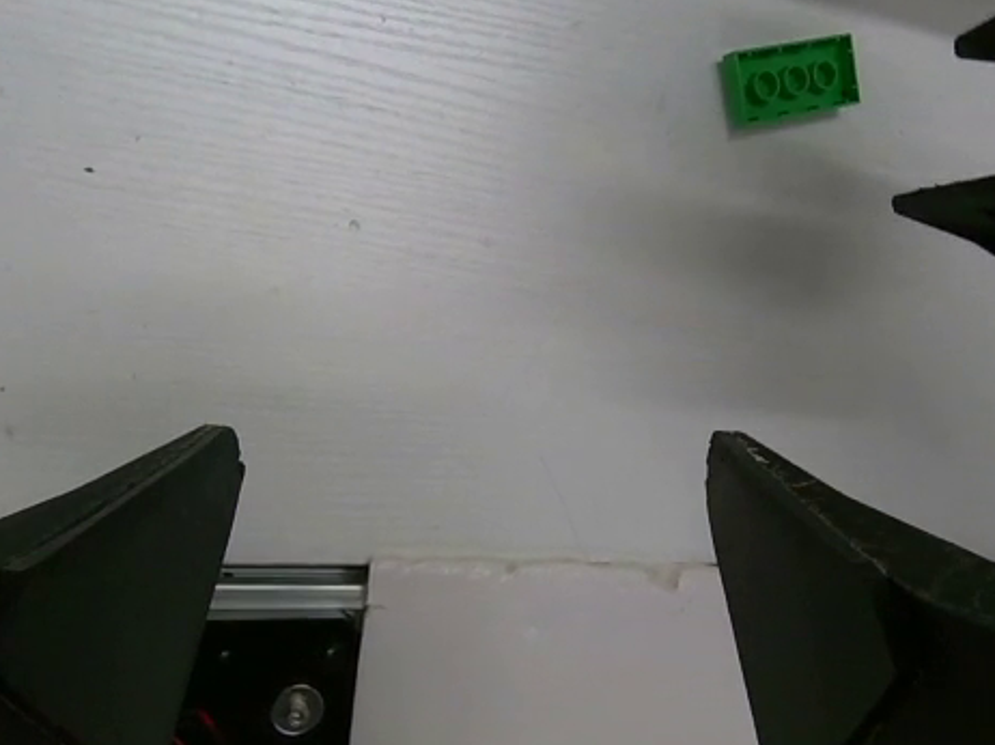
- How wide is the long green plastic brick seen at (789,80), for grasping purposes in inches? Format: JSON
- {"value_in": 1.2}
